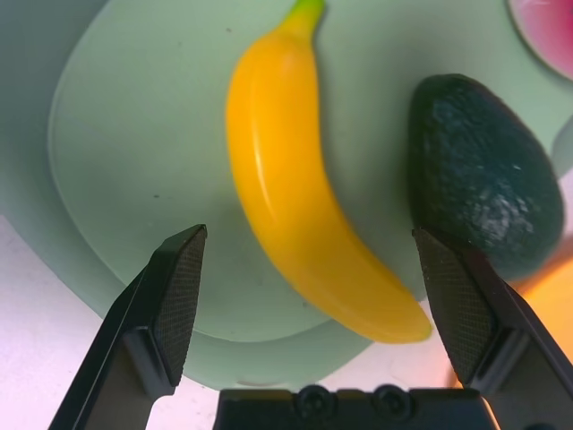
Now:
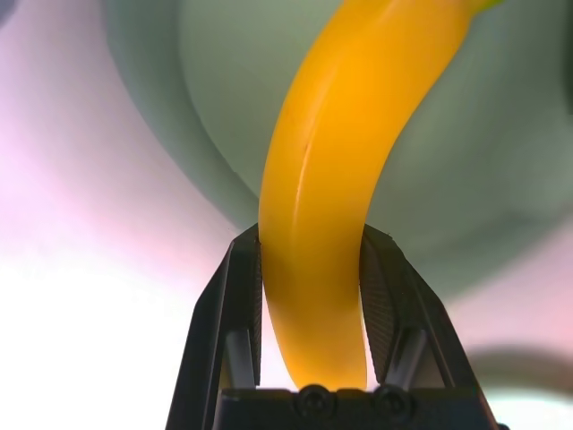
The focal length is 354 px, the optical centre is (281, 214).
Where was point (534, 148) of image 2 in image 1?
[384, 241]
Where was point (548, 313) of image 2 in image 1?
[401, 380]
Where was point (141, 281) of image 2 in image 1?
out of view
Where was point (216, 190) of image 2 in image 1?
[84, 273]
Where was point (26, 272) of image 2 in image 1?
out of view
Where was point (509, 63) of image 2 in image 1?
[363, 171]
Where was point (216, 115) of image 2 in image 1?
[88, 198]
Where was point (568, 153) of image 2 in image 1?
[410, 246]
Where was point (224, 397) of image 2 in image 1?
on the gripper
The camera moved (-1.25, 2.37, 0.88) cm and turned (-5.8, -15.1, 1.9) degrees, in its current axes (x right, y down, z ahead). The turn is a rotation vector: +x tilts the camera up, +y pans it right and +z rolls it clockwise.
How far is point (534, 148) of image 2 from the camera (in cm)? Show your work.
Same point in image 1: (384, 241)
Lens distortion: small
Corrected for the turn = (384, 241) rotated by (5.8, 15.1, -1.9) degrees = (496, 200)
Parallax in y = 200 - 148 = 52 px
Pixels from centre = 200 - 214 = -14 px
Depth = (focal length * move down - pixels from centre * move ahead) / parallax = (354 * 2.37 - (-14) * 0.88) / 52 = (838.98 - (-12.32)) / 52 = 851.3 / 52 = 16.4 cm
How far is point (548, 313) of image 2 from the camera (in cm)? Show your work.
Same point in image 1: (401, 380)
Lens distortion: small
Corrected for the turn = (401, 380) rotated by (5.8, 15.1, -1.9) degrees = (515, 351)
Parallax in y = 351 - 313 = 38 px
Pixels from centre = 351 - 214 = 137 px
Depth = (focal length * move down - pixels from centre * move ahead) / parallax = (354 * 2.37 - 137 * 0.88) / 38 = (838.98 - 120.56) / 38 = 718.42 / 38 = 18.9 cm
